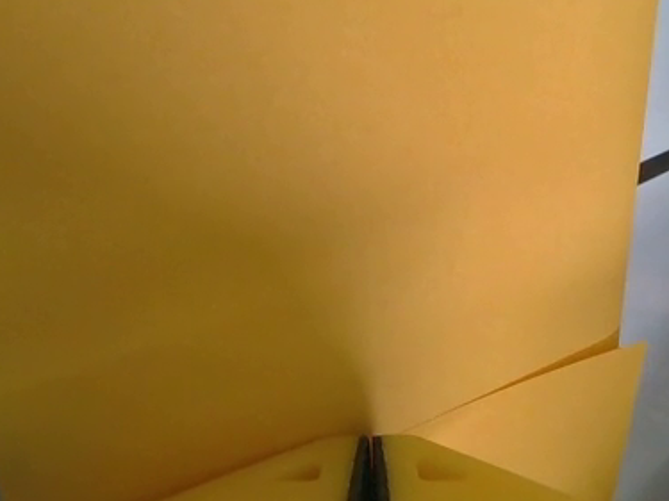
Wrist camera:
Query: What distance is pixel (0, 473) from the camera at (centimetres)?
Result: 6.8 centimetres.
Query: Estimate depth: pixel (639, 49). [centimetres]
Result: 11.0 centimetres.
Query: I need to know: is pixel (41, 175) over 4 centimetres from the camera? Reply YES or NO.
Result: YES.
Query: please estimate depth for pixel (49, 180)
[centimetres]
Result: 6.4 centimetres.
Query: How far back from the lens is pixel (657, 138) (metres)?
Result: 0.120 metres.
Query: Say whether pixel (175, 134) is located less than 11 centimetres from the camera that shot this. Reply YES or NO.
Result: YES.
